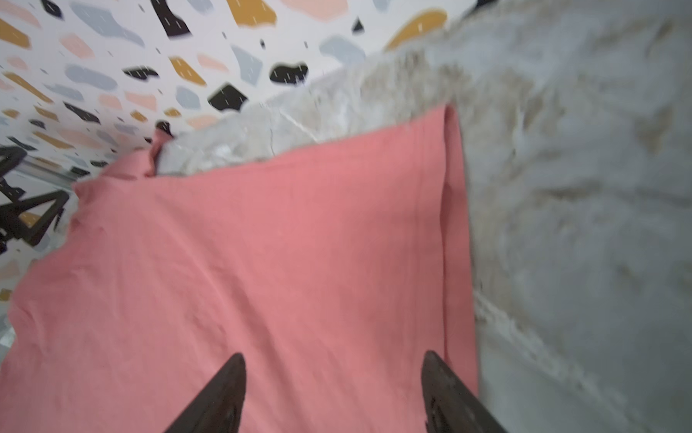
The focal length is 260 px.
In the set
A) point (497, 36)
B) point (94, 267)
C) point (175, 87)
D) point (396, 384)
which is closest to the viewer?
point (396, 384)

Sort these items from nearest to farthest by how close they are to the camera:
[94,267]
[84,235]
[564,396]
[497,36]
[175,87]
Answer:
[564,396] → [497,36] → [175,87] → [94,267] → [84,235]

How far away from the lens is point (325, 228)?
0.629ft

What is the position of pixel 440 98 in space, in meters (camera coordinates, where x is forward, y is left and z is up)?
(0.185, -0.065, 0.077)

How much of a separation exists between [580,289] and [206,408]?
0.490ft

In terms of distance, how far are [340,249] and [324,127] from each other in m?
0.108

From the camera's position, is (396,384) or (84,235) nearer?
(396,384)

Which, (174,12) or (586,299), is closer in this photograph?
(586,299)

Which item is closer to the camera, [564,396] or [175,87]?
[564,396]

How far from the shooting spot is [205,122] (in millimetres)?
373

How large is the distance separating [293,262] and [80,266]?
0.415 meters

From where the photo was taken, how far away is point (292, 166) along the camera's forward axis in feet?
0.761

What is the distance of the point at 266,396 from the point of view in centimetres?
16.7

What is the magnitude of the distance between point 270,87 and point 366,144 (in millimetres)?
178

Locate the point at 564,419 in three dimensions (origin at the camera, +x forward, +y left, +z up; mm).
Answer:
(107, -86, -75)

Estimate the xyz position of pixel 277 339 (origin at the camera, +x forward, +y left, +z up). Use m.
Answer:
(0.178, 0.048, -0.080)

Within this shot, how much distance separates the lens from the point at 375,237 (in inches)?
6.73

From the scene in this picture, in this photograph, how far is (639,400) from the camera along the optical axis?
10.0cm

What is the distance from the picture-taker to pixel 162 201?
1.062 ft

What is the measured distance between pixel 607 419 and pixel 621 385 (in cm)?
1.3

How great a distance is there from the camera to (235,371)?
0.274 feet

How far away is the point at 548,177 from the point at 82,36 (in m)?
0.440

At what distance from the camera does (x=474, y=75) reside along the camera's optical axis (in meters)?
0.179
